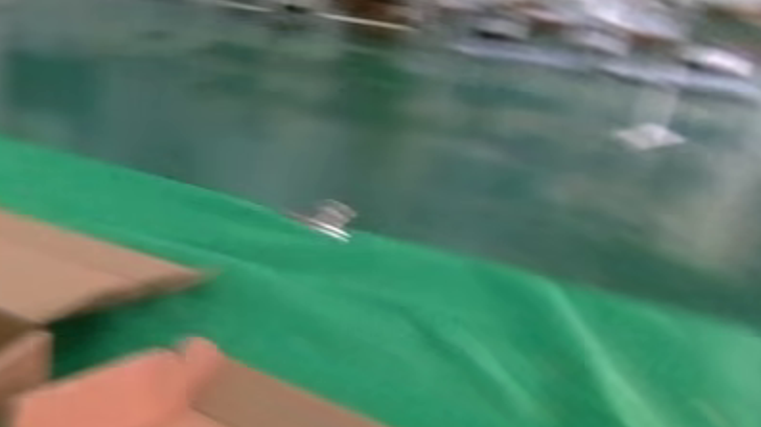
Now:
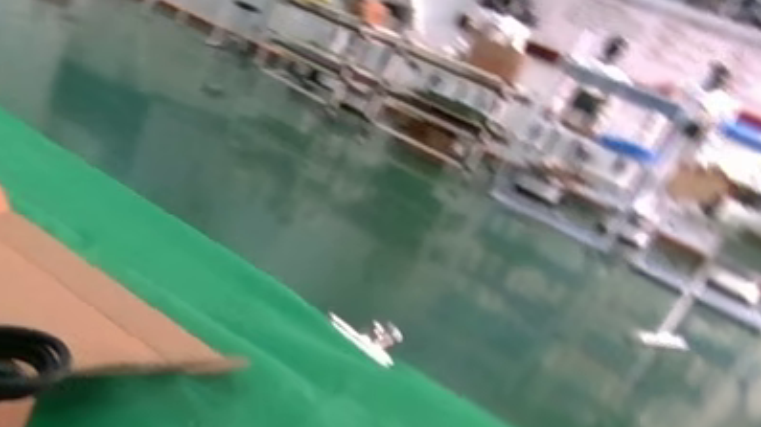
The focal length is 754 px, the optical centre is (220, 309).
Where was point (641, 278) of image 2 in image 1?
[625, 85]
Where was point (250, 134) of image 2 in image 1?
[205, 65]
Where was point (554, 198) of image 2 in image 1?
[521, 32]
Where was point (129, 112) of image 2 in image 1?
[83, 81]
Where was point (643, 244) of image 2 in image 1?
[618, 50]
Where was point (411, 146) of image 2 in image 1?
[364, 26]
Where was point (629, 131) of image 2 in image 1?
out of view
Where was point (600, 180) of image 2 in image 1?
[560, 1]
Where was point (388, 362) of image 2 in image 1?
[345, 236]
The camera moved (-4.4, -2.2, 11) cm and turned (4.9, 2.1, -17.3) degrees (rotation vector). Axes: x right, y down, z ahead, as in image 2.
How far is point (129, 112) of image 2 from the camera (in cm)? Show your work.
Match in image 1: (83, 81)
Lens distortion: small
With the camera's turn undone = (83, 81) rotated by (-4.9, -2.1, 17.3) degrees = (122, 114)
Disparity in x = 122 − 129 = -7 px, too small to triangulate
Estimated depth ≈ 388.1 cm
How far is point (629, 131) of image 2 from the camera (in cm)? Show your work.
Match in image 1: out of view, so can't triangulate
Estimated depth ≈ 452.8 cm
